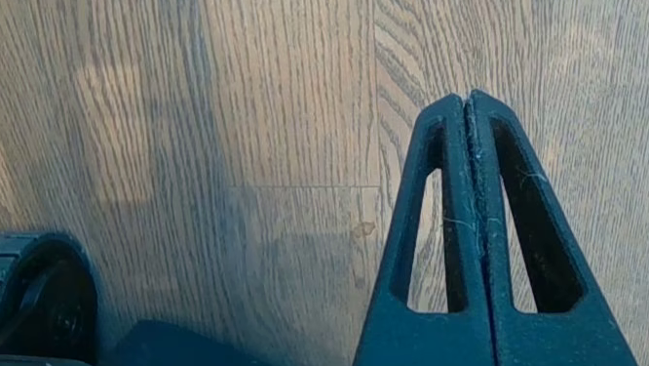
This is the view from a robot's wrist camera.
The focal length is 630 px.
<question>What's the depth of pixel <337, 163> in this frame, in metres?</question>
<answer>About 0.50 metres from the camera.</answer>
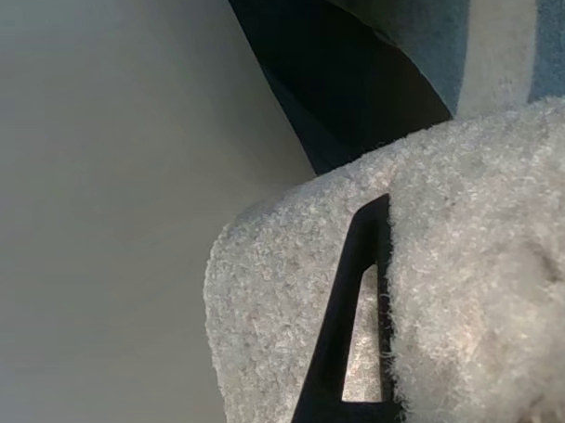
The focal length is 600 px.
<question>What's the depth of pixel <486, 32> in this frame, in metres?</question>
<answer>About 0.32 metres from the camera.</answer>
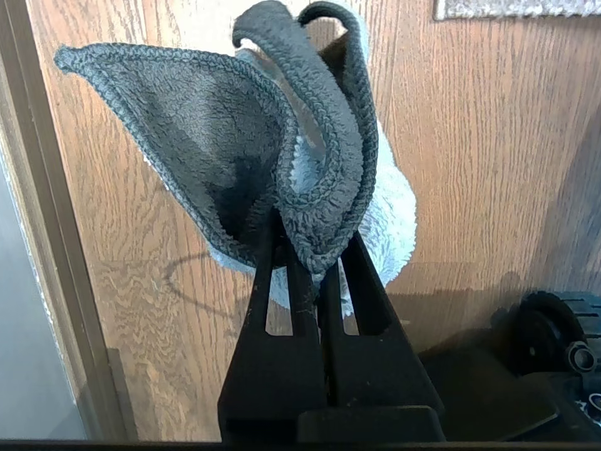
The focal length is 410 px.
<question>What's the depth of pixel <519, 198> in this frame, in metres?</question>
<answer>About 0.50 metres from the camera.</answer>
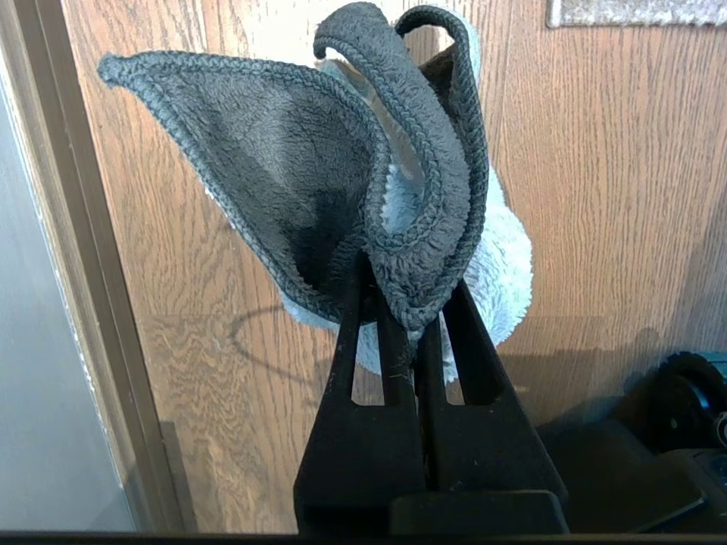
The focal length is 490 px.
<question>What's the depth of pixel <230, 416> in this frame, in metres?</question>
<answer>About 0.57 metres from the camera.</answer>
